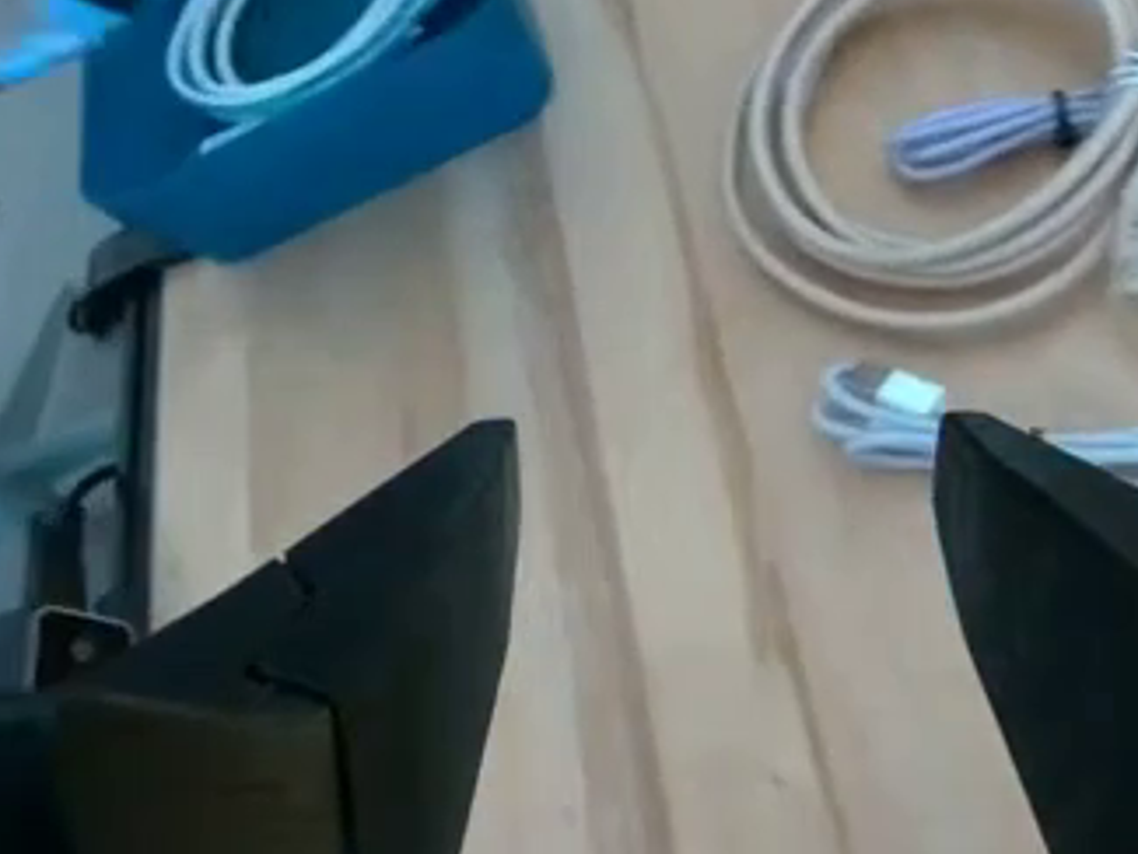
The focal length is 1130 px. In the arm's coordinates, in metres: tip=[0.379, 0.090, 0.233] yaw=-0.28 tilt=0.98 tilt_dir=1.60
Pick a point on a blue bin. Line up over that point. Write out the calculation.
Blue bin: pixel (456, 89)
Spot straight below the gripper: (1022, 771)
Offset right in the image ≈ -0.155 m
Offset up in the image ≈ 0.238 m
Image right, in the arm's axes = (cos(yaw), sin(yaw)) = (cos(-0.28), sin(-0.28)) = (0.961, -0.276)
Image up, in the arm's axes = (-sin(yaw), cos(yaw)) = (0.276, 0.961)
Move = offset right · image right + offset up · image up = -0.155 · (0.961, -0.276) + 0.238 · (0.276, 0.961) = (-0.083, 0.271) m
New position = tip + move = (0.379, 0.090) + (-0.083, 0.271) = (0.296, 0.361) m
Length of the move = √((-0.083)² + 0.271²) = 0.283 m
Lined up before moving (within 0.02 m)? 0.283 ≥ 0.02, so no
